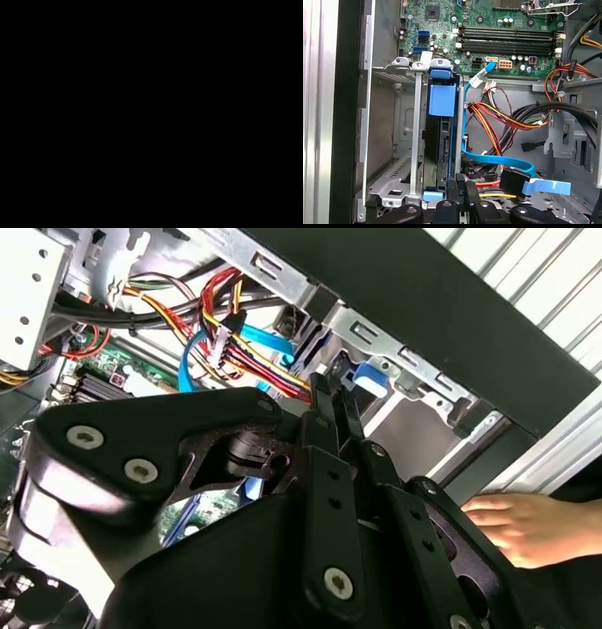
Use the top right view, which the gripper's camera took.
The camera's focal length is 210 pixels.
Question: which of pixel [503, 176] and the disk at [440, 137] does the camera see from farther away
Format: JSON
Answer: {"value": "disk at [440, 137]"}

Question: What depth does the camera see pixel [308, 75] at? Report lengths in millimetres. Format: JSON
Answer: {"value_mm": 345}

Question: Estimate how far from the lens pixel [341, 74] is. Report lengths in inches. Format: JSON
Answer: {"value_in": 6.6}

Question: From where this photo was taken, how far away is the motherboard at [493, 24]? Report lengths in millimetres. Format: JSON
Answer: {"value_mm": 318}

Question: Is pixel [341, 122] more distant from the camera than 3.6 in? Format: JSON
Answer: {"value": true}

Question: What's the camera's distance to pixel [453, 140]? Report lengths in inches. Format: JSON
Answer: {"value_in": 7.6}

